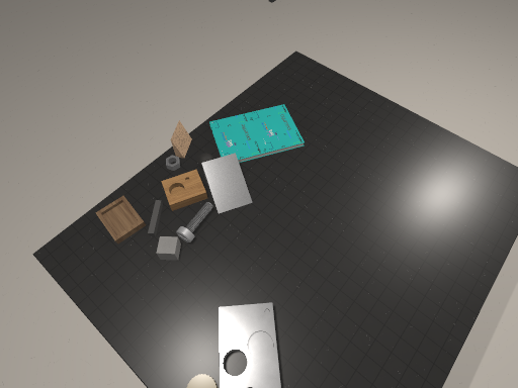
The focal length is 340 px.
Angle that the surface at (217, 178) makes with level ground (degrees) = 24
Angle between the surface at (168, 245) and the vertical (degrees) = 90
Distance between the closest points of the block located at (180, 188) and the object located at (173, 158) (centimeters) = 4
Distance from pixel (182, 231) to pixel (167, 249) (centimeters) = 5
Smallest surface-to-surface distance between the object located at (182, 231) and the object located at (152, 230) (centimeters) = 5
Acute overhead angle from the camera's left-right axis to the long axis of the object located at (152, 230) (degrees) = 87
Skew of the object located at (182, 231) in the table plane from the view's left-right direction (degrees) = 58
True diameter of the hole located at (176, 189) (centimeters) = 4
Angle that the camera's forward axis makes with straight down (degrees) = 32
